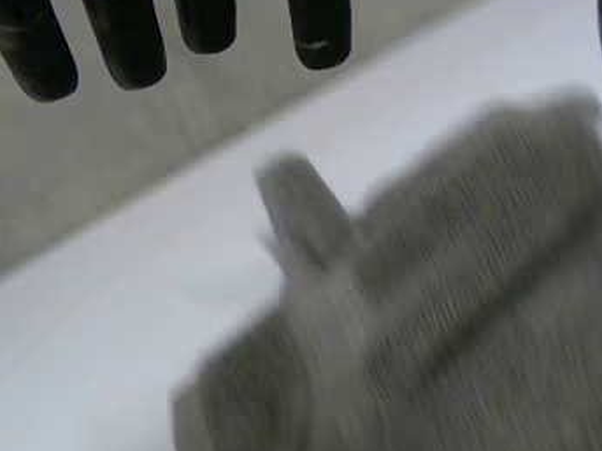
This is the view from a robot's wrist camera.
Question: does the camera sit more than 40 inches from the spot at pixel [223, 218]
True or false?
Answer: False.

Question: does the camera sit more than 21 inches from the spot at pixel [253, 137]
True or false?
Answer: True.

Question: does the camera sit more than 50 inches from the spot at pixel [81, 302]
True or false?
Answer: False.

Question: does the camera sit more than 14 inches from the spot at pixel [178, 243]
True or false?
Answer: True.

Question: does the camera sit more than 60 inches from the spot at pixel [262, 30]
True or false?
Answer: False.

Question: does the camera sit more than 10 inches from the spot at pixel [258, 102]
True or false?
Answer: True.

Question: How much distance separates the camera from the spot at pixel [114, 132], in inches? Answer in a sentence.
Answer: I'd estimate 26.1 inches.

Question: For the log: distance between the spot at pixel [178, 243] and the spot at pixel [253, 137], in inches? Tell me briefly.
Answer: 6.7 inches or so.

